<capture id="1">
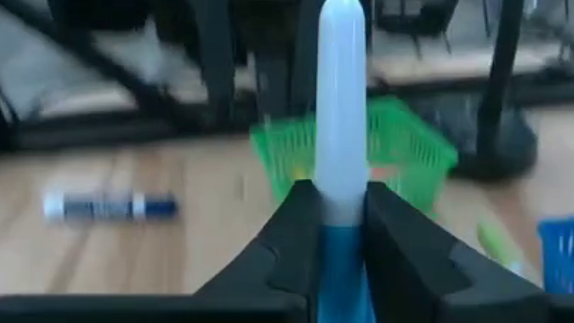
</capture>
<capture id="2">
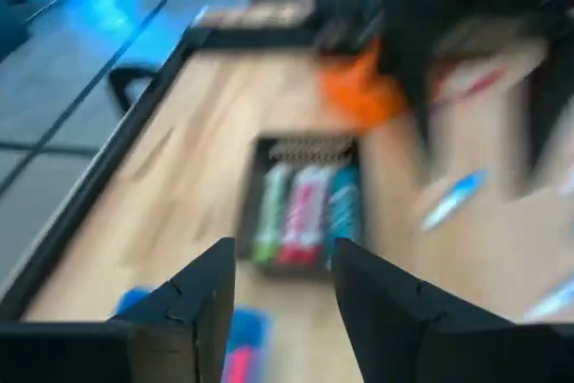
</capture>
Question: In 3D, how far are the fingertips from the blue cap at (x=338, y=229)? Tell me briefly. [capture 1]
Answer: About 0.016 m.

